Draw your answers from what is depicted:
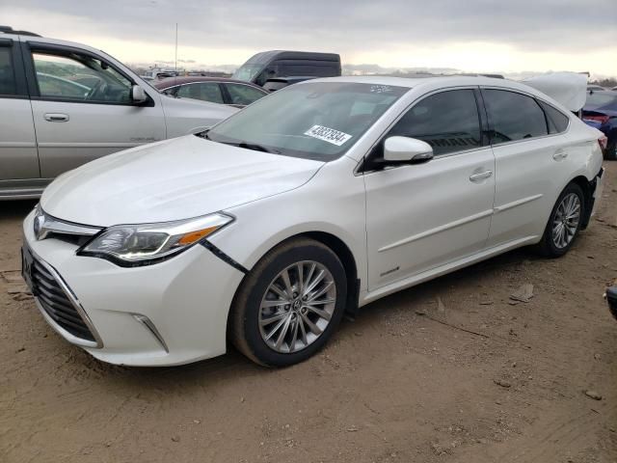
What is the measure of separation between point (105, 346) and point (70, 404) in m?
0.35

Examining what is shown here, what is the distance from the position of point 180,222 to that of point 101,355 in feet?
2.51

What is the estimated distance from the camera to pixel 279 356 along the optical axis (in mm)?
3037

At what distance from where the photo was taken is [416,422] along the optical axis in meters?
2.72

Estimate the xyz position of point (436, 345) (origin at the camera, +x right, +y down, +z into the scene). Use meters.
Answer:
(0.79, 0.71, 3.44)

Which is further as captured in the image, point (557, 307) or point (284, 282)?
point (557, 307)

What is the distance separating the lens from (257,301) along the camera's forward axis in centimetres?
285

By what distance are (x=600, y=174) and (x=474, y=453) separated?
3.68 metres

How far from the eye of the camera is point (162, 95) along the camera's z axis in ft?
20.2

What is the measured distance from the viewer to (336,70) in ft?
46.3

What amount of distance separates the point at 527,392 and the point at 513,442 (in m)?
0.47

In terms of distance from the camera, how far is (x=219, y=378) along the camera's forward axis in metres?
3.00

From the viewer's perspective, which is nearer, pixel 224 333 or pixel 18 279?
pixel 224 333

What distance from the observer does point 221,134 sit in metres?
4.02

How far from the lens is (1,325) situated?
3.42m

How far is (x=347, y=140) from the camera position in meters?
3.36

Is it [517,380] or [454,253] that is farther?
[454,253]

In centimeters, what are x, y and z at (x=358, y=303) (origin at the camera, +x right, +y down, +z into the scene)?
(30, 44, 338)

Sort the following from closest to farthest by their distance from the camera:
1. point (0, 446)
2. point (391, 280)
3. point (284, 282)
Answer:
point (0, 446) < point (284, 282) < point (391, 280)

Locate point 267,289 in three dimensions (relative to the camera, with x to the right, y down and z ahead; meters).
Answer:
(-0.21, 0.30, 2.88)

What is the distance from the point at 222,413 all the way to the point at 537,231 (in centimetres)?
315

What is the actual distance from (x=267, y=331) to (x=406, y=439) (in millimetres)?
897

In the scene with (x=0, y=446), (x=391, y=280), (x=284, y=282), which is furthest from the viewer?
(x=391, y=280)
